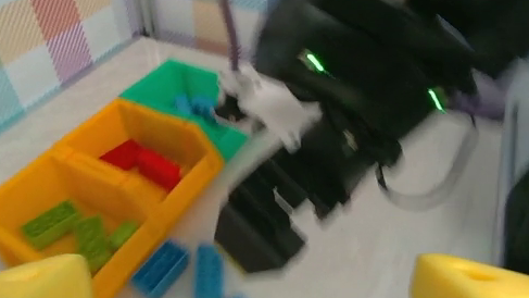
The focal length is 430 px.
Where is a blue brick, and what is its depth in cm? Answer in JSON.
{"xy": [164, 267], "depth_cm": 45.7}
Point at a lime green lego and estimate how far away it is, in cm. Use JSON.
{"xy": [53, 223], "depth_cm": 50.2}
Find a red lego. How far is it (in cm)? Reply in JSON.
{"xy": [124, 157], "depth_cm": 58.9}
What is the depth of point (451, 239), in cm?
50.3
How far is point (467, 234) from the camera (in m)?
0.508
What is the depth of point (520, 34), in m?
0.209
